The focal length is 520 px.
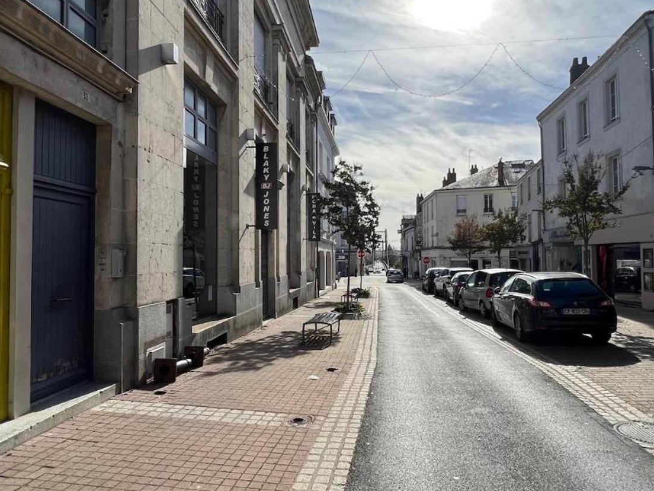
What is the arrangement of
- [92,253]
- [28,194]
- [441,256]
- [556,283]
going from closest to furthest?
[28,194], [92,253], [556,283], [441,256]

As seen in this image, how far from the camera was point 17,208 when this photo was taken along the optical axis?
5.15 m

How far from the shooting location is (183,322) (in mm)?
8134

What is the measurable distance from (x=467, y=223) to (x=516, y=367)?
125 feet

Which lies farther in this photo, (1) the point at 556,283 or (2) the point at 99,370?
(1) the point at 556,283

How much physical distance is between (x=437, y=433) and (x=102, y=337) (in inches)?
161

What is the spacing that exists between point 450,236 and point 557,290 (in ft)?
138

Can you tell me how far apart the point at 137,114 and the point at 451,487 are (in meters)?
5.62

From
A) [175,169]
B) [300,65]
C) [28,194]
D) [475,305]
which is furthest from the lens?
[300,65]

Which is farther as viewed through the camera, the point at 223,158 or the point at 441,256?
the point at 441,256

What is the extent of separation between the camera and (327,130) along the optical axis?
33855 mm

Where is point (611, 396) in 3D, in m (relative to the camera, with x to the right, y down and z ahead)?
(3.61, 1.91, 6.57)

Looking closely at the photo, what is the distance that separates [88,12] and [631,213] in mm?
19059

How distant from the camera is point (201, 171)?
11.2m

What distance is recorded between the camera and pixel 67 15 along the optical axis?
6.02 m

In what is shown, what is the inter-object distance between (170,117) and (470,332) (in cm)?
868

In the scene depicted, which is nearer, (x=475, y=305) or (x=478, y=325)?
(x=478, y=325)

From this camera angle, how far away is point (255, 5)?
14124mm

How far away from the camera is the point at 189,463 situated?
439cm

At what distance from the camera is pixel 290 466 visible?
435cm

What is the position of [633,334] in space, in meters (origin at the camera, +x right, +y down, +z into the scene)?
(7.05, 2.05, 11.92)

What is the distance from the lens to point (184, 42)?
29.5ft

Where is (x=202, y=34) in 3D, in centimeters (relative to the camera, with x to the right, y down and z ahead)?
(-229, -387, 964)
